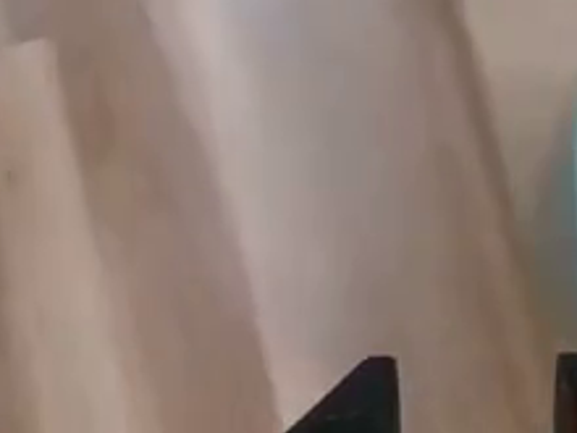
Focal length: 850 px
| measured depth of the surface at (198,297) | 263 mm |
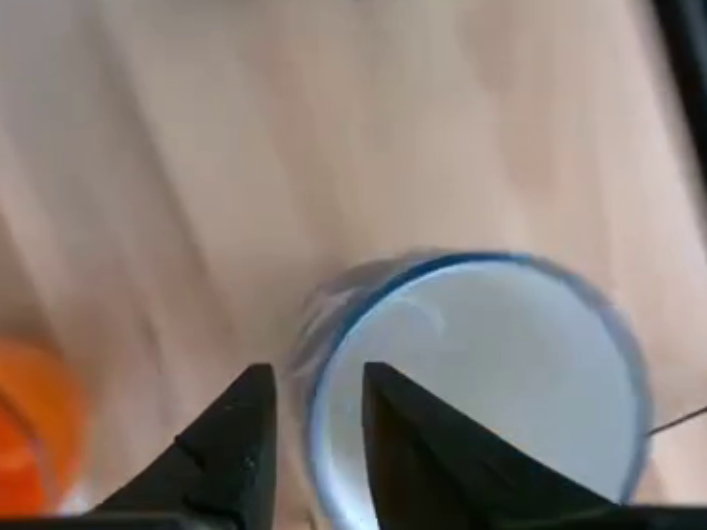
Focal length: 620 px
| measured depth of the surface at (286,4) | 235 mm |
